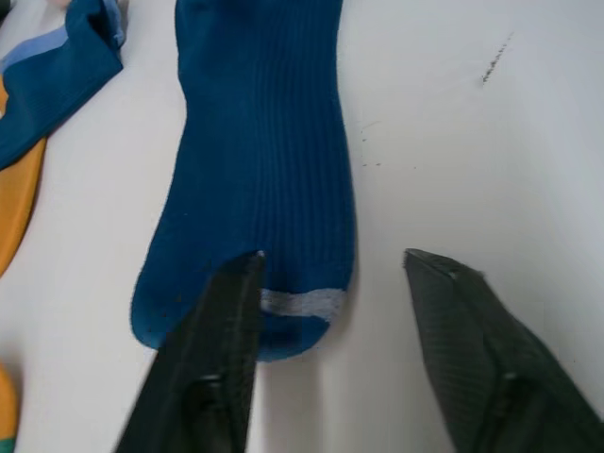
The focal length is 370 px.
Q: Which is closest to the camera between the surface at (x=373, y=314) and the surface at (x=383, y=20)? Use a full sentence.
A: Comparing how far the surface at (x=373, y=314) and the surface at (x=383, y=20) are from the camera, the nearer is the surface at (x=373, y=314).
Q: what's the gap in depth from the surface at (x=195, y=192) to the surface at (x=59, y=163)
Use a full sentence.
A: Relative to the camera, the surface at (x=59, y=163) is deeper than the surface at (x=195, y=192) by 0.101 m.
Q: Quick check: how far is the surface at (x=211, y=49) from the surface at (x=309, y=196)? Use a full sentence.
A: Between the surface at (x=211, y=49) and the surface at (x=309, y=196), the distance is 0.100 m.
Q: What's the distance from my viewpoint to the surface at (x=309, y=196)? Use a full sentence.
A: Seen from the camera, the surface at (x=309, y=196) lies at a depth of 0.113 m.
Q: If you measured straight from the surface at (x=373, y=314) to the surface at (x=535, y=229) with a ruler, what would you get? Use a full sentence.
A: The surface at (x=373, y=314) and the surface at (x=535, y=229) are 0.045 m apart.
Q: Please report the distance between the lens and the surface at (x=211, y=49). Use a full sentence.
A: Relative to the camera, the surface at (x=211, y=49) sits at a depth of 0.169 m.
